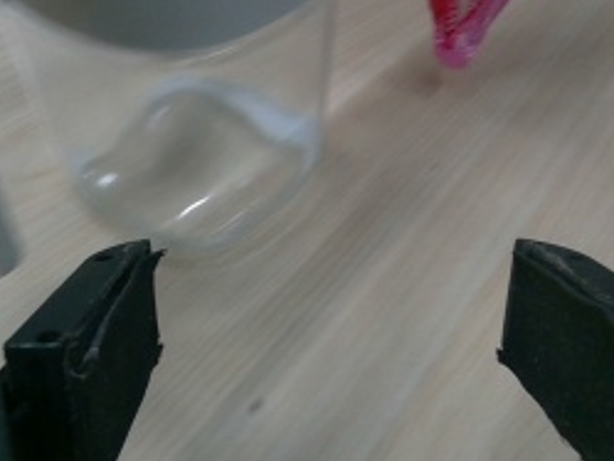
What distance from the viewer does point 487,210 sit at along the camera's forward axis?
178 millimetres

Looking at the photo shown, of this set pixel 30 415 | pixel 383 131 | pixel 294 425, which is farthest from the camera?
pixel 383 131

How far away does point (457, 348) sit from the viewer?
5.62 inches

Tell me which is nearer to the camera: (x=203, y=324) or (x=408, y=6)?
(x=203, y=324)

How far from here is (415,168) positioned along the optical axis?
0.618ft

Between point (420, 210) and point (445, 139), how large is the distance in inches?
1.56

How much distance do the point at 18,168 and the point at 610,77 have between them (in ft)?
0.792

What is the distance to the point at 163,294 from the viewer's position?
14.7cm

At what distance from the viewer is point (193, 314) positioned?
144mm

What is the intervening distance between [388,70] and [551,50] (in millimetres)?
81

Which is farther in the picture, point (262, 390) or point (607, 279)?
point (262, 390)

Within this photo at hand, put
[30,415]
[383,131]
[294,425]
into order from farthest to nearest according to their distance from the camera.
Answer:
[383,131]
[294,425]
[30,415]

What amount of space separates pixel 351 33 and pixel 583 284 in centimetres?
19.4

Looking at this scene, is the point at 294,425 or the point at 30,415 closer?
the point at 30,415

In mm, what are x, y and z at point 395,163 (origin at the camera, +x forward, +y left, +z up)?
(189, -31, 23)

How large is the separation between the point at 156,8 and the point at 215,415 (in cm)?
9.0

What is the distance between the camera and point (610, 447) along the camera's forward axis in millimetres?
73

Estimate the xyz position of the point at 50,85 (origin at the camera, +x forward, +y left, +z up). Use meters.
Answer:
(0.207, 0.101, 0.057)

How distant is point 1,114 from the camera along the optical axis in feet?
0.635

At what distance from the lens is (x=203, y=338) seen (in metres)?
0.139

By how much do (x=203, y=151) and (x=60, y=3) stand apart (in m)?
0.089

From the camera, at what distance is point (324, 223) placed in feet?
0.554

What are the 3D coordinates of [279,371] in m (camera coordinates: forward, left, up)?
(0.135, 0.007, -0.036)
